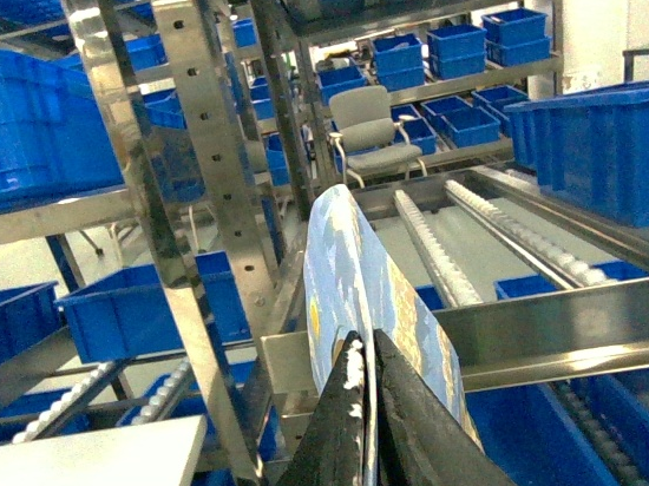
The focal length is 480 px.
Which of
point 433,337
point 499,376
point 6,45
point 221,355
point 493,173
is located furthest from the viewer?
point 493,173

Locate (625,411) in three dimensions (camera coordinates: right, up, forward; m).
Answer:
(0.557, -0.312, 0.873)

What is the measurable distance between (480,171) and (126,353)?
101.5 cm

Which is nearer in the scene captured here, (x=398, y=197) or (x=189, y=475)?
(x=189, y=475)

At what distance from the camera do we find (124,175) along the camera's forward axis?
0.531 m

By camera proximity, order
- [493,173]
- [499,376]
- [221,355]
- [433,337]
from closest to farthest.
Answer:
1. [433,337]
2. [499,376]
3. [221,355]
4. [493,173]

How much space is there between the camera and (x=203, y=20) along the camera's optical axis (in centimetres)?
50.7

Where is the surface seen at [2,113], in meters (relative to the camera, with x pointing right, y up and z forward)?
(-0.363, 0.146, 0.530)

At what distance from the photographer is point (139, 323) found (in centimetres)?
111.9

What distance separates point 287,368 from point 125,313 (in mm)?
731

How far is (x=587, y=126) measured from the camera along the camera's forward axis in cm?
67.4

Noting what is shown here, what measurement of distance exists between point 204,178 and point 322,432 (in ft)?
1.738

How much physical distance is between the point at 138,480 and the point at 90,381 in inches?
21.54

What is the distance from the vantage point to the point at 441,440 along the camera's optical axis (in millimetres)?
67

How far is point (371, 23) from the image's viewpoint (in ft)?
3.803

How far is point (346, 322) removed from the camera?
0.113 meters

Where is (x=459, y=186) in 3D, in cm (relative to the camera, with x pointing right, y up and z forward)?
(35.4, 14.8, 124.3)

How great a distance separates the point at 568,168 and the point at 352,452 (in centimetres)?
82.5

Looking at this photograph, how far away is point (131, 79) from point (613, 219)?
25.74 inches

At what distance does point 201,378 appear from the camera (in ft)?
2.109

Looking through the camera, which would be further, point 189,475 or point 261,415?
point 261,415

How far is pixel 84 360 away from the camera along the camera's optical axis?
1.152m
